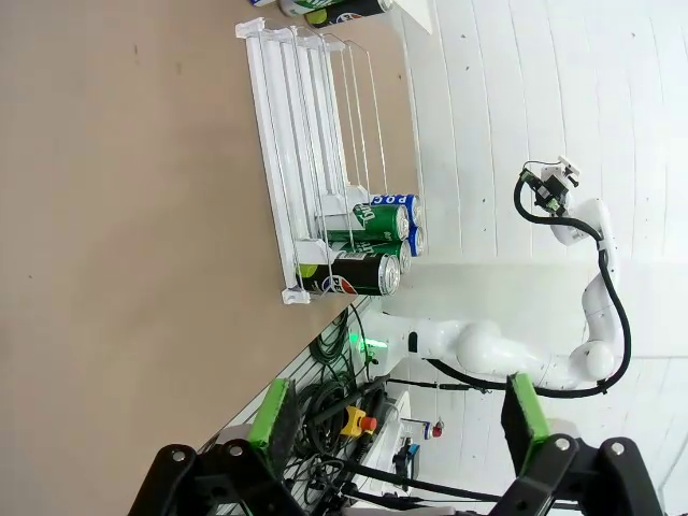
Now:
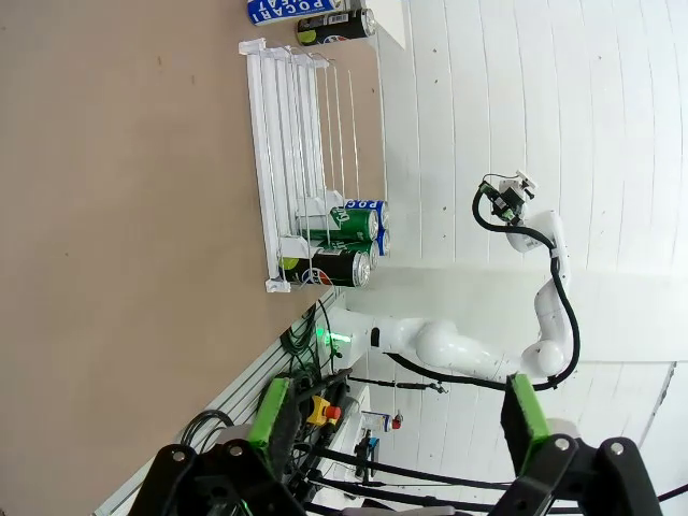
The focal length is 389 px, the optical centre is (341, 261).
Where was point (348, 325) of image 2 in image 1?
[384, 329]
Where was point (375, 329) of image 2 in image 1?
[413, 333]
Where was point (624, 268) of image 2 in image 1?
[670, 257]
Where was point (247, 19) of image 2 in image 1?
[246, 1]
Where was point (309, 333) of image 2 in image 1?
[341, 340]
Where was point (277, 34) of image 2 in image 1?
[282, 16]
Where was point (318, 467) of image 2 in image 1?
[353, 480]
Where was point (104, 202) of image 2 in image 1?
[73, 214]
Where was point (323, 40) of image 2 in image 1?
[335, 19]
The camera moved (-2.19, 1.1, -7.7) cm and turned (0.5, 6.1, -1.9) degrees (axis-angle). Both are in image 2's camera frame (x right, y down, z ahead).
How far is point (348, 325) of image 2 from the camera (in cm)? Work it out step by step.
Same point in image 1: (384, 329)
Lens distortion: small
Without the rotation = (384, 329) rotated by (-0.5, -6.1, 1.9) degrees = (340, 333)
Parallax in x = 340 - 348 = -8 px, too small to triangulate
Depth ~ 114.7 cm
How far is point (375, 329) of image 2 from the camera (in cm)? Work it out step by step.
Same point in image 1: (413, 333)
Lens distortion: small
Without the rotation = (413, 333) rotated by (-0.5, -6.1, 1.9) degrees = (368, 337)
Parallax in y = 337 - 329 = 8 px, too small to triangulate
Depth ~ 111.2 cm
